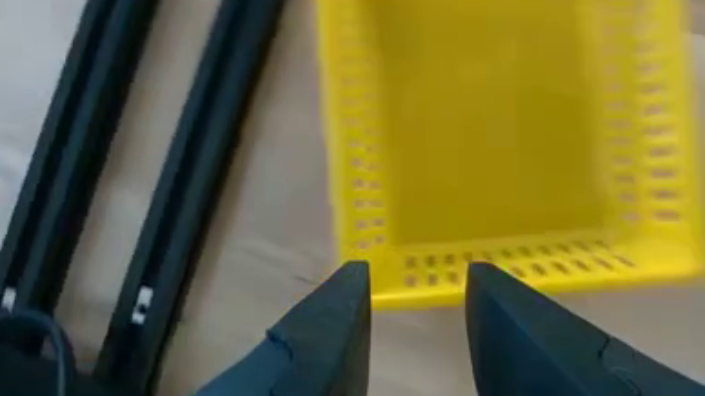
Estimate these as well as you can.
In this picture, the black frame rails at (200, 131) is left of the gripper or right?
left
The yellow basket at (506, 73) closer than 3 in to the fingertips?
no
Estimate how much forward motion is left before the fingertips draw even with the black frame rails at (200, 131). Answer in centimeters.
14.1 cm
